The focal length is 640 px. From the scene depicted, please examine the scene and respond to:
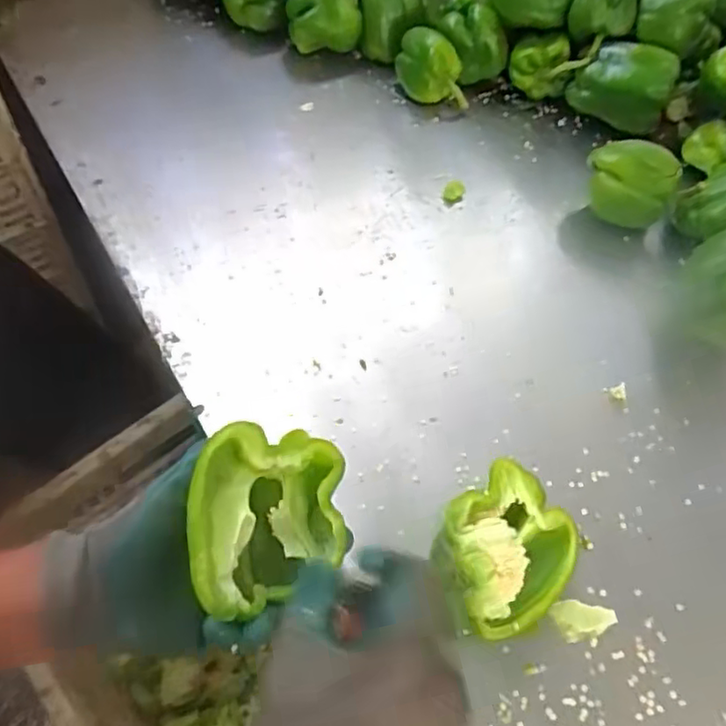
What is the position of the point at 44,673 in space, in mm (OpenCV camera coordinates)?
(-233, 227, 462)

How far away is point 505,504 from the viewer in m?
0.434

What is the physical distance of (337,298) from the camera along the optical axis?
1.940ft

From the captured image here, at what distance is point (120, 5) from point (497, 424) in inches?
29.46

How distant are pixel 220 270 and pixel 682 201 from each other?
466mm

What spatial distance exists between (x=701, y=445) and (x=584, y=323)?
0.142 m

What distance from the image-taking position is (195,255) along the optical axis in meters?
0.606

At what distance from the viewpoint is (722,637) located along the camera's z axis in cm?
43.8

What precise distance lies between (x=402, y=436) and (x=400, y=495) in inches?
2.01

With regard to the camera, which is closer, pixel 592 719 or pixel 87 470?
pixel 592 719

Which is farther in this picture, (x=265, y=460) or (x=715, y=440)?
(x=715, y=440)

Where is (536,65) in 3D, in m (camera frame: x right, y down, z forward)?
(0.207, -0.355, 0.767)

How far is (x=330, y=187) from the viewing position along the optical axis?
26.22 inches

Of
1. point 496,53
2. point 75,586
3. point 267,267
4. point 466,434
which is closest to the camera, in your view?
point 75,586

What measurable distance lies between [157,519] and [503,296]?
1.218 feet

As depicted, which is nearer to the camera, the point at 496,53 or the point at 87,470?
the point at 87,470

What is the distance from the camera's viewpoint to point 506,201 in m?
0.677

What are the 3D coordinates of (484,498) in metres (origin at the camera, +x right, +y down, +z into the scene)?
(0.081, 0.090, 0.425)

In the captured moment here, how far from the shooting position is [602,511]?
1.602 feet

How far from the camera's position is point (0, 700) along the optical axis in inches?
27.94

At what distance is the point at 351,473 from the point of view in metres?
0.491

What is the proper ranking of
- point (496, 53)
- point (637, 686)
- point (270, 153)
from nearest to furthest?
point (637, 686), point (270, 153), point (496, 53)

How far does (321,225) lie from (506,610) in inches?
15.68
